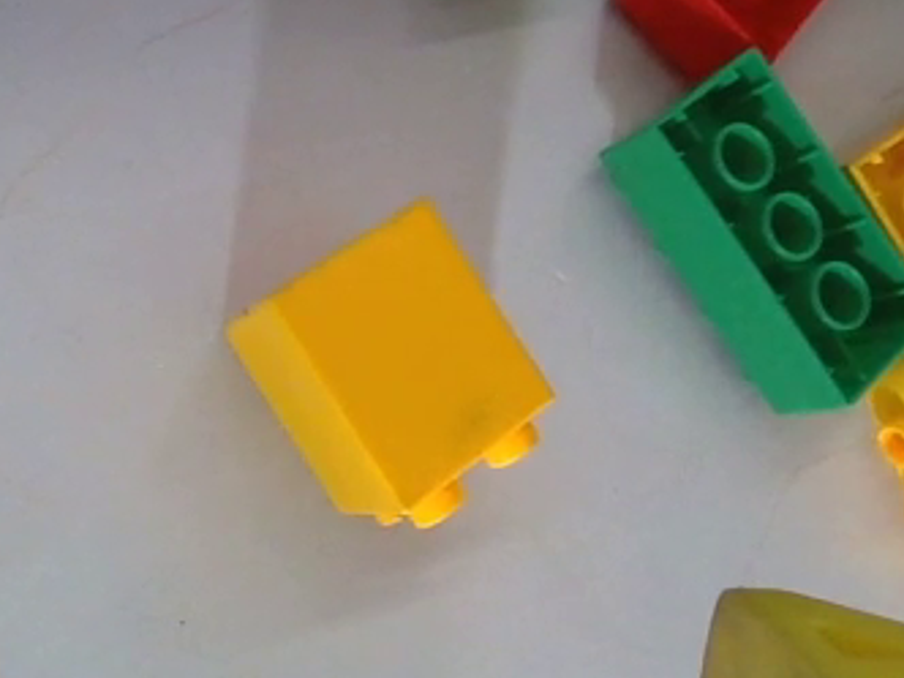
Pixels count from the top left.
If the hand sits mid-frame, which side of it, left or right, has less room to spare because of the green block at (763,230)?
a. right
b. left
a
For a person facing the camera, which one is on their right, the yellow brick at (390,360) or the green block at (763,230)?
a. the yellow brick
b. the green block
a
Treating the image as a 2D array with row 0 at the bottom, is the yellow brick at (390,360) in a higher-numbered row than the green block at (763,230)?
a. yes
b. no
b
